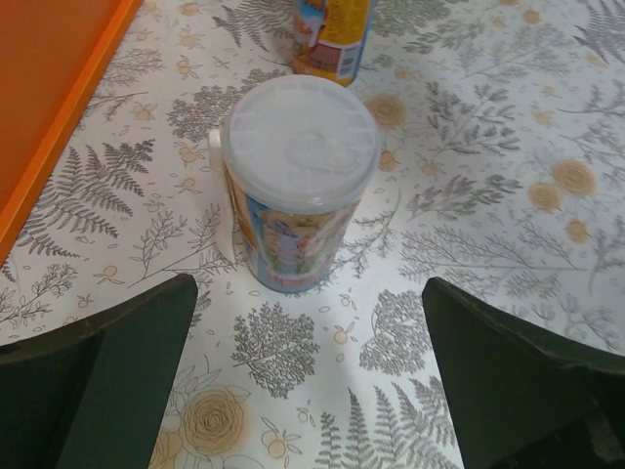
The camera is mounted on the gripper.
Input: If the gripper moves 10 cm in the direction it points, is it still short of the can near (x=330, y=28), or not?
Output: Yes.
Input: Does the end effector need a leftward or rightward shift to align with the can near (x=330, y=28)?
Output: I'd say right.
